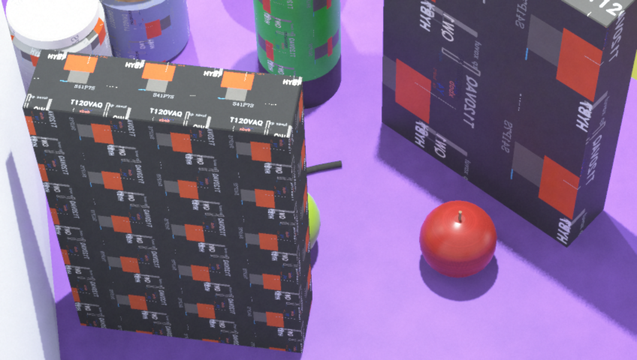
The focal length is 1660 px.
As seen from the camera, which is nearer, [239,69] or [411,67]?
[411,67]

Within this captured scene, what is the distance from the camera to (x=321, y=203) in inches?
57.04

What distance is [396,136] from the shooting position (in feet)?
4.89

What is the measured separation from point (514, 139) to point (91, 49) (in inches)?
14.81

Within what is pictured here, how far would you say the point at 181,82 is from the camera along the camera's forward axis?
1152 millimetres

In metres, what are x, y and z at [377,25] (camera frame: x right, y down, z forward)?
(0.056, -0.146, 1.567)

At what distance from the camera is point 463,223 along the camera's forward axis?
1361 mm

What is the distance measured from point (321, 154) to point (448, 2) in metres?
0.23

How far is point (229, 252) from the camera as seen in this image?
1.25 meters

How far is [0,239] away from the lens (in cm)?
106.4

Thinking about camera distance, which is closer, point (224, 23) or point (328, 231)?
point (328, 231)

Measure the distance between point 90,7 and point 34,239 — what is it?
0.24m

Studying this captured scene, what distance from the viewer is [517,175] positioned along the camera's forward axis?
54.91 inches

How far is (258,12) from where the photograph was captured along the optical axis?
1.43 meters

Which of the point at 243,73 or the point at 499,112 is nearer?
the point at 243,73

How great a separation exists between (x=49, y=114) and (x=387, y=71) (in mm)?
383

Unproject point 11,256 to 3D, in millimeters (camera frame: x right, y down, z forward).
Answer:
(-206, 51, 1115)

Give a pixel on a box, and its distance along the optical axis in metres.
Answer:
(176, 196), 1.202 metres
